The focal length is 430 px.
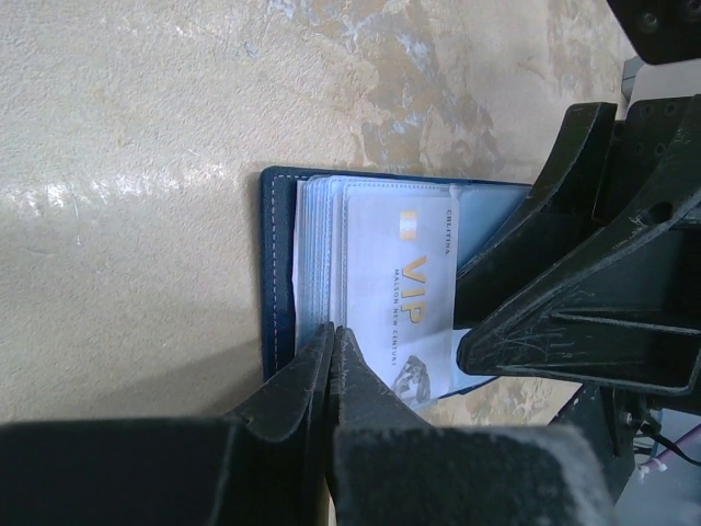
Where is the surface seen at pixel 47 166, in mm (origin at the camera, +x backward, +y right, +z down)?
(-104, -77, -25)

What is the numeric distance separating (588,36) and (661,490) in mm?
464

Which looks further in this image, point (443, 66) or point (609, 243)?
point (443, 66)

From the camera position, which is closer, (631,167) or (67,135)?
(67,135)

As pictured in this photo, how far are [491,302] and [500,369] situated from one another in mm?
42

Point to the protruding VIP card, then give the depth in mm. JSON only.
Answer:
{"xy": [400, 296], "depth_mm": 163}

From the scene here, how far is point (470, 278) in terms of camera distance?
181 mm

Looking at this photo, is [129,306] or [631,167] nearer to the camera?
[129,306]

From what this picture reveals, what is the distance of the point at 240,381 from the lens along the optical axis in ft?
0.46

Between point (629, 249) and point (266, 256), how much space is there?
0.12 metres

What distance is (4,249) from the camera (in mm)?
99

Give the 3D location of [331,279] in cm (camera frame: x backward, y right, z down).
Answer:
(-14.6, -0.9, 0.5)

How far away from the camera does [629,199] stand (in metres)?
0.17

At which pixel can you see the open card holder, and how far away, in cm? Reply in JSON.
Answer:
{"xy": [276, 274], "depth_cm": 14.2}

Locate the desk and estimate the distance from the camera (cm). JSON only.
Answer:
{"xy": [131, 164], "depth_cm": 11.7}

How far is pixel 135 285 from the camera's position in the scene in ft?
0.39

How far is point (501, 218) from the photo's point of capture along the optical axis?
7.80 inches

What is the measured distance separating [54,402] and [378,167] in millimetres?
135

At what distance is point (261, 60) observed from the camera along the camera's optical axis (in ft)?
0.46

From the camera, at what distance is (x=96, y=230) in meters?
0.11
